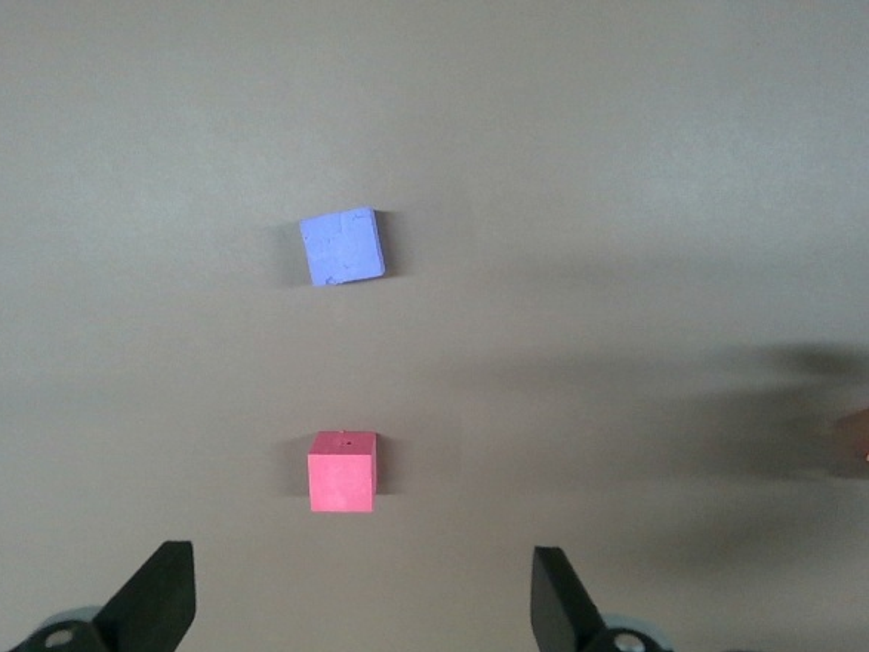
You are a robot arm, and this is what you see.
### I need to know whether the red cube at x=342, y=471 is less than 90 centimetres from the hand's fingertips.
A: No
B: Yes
B

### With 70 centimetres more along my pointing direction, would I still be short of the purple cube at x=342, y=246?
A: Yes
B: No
B

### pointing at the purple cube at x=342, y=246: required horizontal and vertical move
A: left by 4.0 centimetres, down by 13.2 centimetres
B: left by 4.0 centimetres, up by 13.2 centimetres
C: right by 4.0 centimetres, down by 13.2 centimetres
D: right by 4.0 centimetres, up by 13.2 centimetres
B

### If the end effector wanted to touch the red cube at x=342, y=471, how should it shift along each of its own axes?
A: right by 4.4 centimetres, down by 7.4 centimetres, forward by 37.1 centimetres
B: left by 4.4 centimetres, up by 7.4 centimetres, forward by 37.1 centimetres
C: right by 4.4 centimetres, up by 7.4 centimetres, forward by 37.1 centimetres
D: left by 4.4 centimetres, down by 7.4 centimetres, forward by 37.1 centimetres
D

